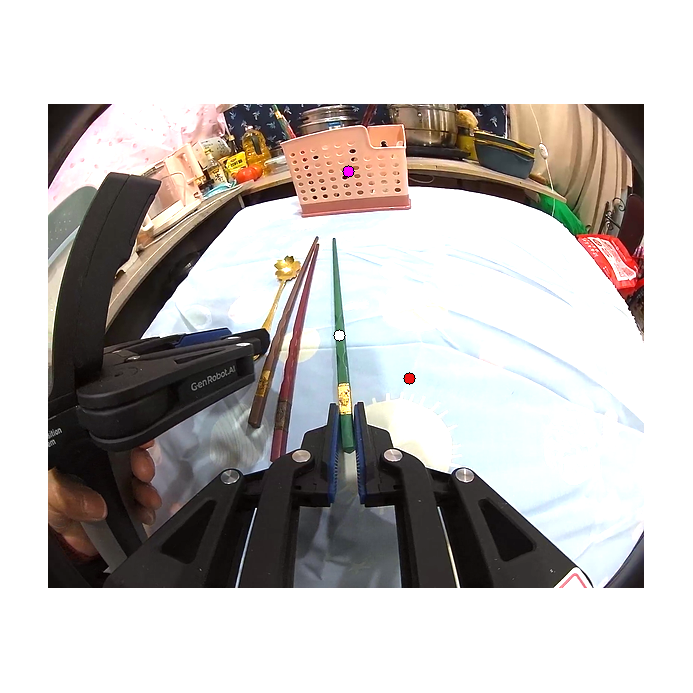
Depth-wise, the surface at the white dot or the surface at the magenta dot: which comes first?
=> the surface at the white dot
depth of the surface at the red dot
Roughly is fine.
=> about 14 cm
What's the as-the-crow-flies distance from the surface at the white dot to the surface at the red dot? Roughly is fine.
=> about 6 cm
